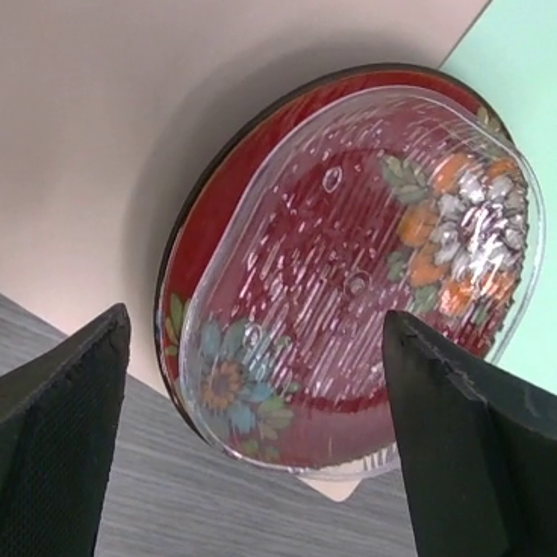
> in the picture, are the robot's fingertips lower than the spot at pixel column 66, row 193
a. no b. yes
b
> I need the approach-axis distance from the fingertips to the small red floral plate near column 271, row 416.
1.4 centimetres
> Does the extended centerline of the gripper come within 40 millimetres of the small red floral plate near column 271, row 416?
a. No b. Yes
a
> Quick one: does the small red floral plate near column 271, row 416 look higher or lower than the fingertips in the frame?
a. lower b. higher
a
